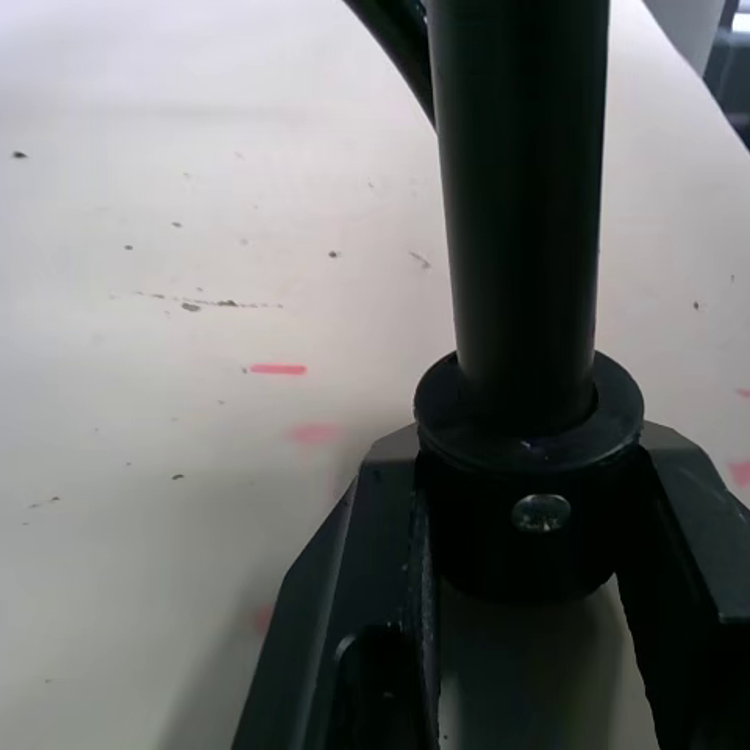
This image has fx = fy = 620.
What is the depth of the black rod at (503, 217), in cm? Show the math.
True span ≈ 1.5 cm
Endpoints: (447, 217), (597, 217)
Span in pixels = 597 - 447 = 150 px
Depth = focal length * true span / span in pixels = 620 * 1.5 / 150 = 6.2 cm
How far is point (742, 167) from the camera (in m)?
0.189
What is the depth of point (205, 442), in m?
0.107
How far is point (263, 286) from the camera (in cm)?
13.8
